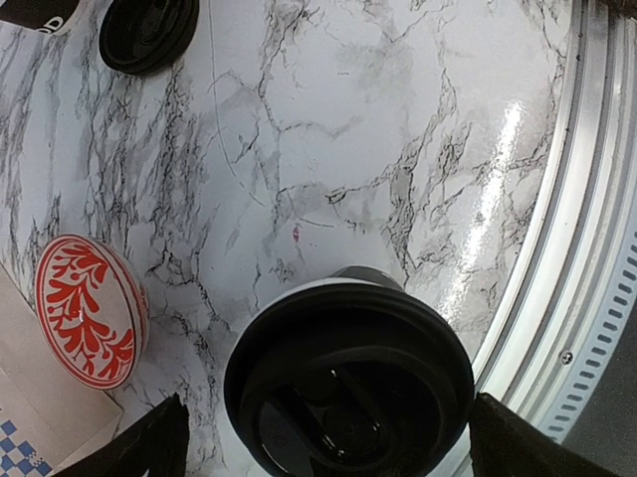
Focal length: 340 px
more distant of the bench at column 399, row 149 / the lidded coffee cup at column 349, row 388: The bench.
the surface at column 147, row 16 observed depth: 20.2 centimetres.
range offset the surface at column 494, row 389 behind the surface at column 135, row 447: 15.0 centimetres.
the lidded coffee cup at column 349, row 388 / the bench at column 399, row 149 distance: 15.8 centimetres.
